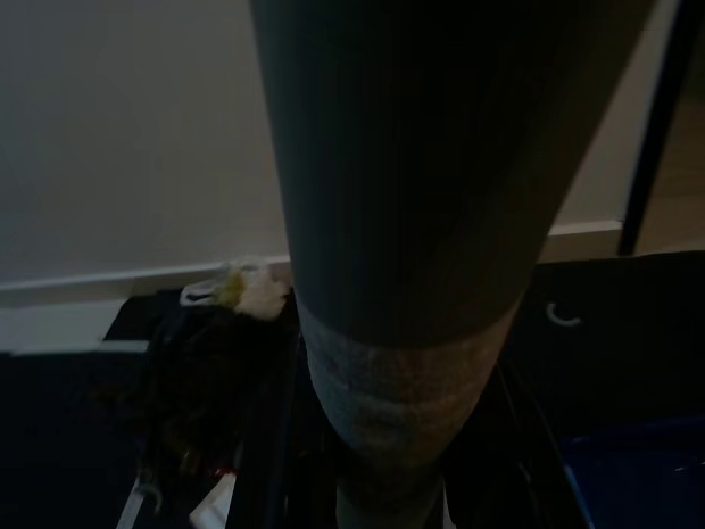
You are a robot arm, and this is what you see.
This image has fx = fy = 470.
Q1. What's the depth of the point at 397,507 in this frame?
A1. Approx. 7.7 centimetres.

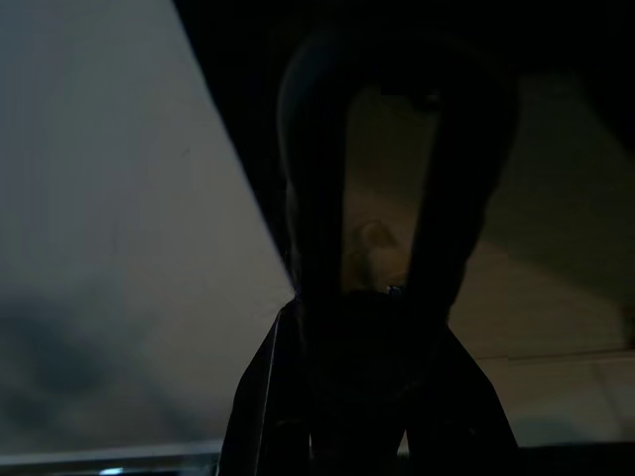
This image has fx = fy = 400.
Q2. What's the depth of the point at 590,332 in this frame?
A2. Approx. 88.7 centimetres.

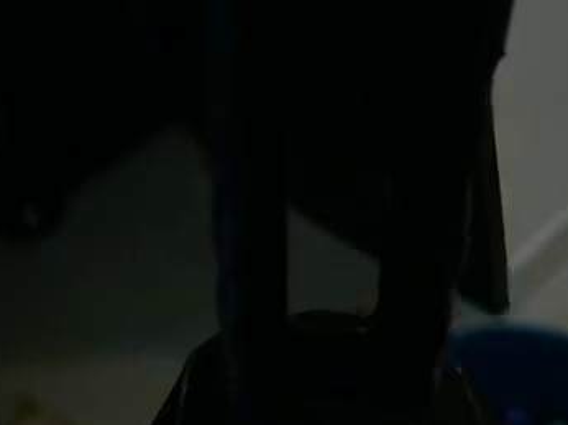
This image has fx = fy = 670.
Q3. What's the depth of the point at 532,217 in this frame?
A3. Approx. 103.0 centimetres.

